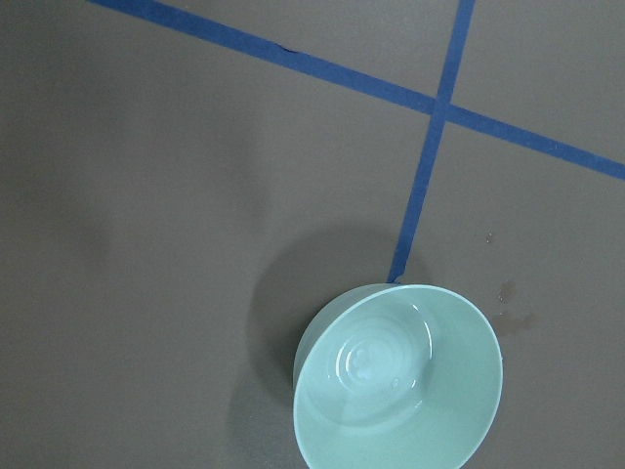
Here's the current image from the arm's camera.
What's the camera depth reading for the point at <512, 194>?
Approx. 28.4 centimeters.

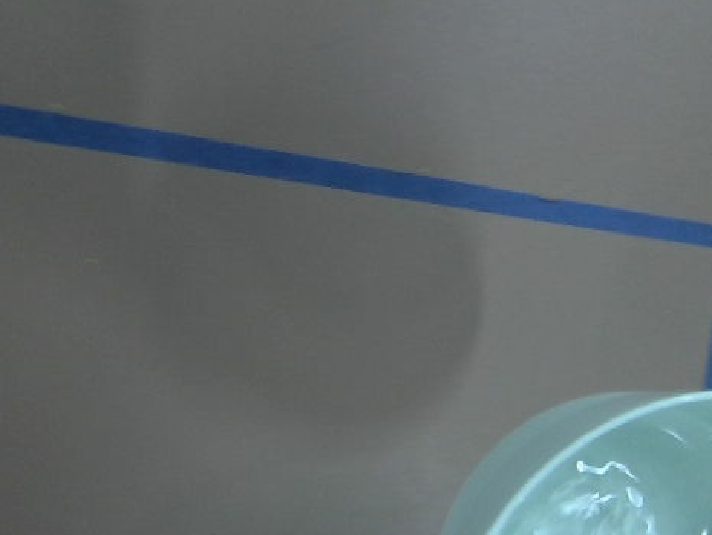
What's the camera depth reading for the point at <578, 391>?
Approx. 29.4 centimeters.

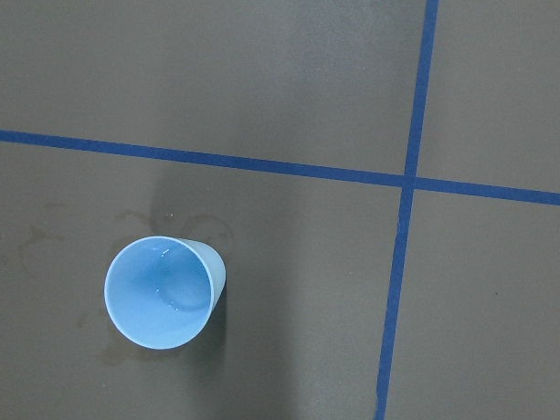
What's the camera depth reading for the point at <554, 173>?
Approx. 34.4 centimeters.

